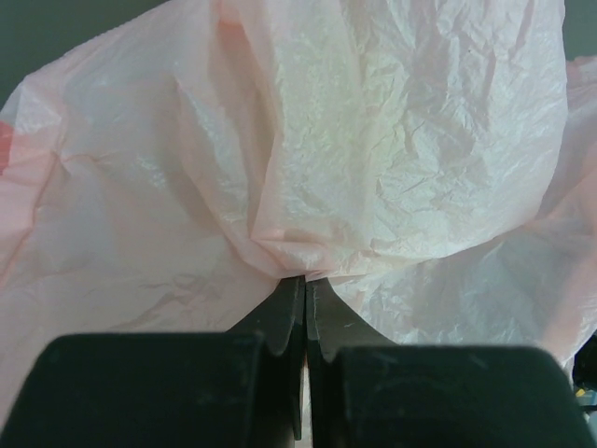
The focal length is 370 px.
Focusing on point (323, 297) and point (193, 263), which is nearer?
point (323, 297)

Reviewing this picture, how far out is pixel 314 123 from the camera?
0.15m

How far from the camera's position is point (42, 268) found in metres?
0.17

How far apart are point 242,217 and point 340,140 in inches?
2.12

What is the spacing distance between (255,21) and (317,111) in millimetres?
43

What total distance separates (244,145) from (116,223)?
0.07 m

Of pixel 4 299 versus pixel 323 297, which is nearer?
pixel 323 297

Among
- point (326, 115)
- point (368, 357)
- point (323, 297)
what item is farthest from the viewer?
point (326, 115)

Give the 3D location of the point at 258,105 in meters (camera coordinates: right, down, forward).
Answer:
(-0.019, -0.052, 0.158)

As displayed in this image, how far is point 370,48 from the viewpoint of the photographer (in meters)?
0.15

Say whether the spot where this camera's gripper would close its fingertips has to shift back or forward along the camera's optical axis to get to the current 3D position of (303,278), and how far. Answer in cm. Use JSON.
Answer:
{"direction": "back", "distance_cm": 2.3}

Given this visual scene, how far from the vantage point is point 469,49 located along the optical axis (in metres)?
0.16

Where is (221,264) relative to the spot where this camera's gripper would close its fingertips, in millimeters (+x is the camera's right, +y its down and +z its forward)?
(-40, 0, 25)

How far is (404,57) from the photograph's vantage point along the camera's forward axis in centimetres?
15.9

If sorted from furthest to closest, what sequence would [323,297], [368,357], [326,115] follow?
1. [326,115]
2. [323,297]
3. [368,357]

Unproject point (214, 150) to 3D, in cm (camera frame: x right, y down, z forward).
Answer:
(-3.9, -3.2, 15.9)

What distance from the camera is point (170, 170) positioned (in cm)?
17.0

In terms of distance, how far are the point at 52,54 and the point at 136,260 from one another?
0.315ft

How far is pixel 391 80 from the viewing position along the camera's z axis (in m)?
0.16

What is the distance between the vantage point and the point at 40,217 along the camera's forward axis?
0.552 feet

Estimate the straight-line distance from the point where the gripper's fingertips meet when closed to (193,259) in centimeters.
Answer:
5.9

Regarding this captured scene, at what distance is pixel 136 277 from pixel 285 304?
107 millimetres

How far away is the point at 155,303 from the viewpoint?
175 millimetres

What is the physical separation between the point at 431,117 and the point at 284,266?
0.10m

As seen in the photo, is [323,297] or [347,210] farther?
[347,210]

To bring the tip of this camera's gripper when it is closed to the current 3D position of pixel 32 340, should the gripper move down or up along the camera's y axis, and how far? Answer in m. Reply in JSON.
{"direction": "down", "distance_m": 0.035}

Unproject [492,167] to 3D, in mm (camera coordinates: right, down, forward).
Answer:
(92, -28, 176)
